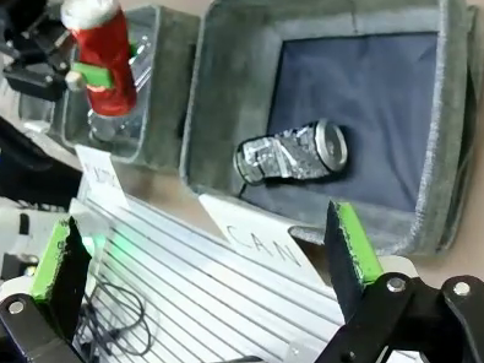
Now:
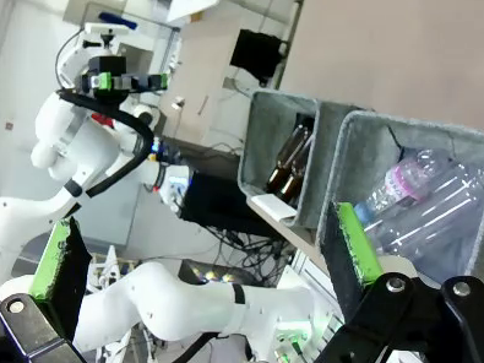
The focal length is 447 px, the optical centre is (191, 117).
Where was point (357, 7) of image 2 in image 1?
out of view
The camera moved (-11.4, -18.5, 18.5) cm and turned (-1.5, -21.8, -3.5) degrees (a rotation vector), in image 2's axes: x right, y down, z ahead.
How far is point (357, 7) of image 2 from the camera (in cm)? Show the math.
Same point in image 1: out of view, so can't triangulate
Depth by eye ≈ 84.4 cm
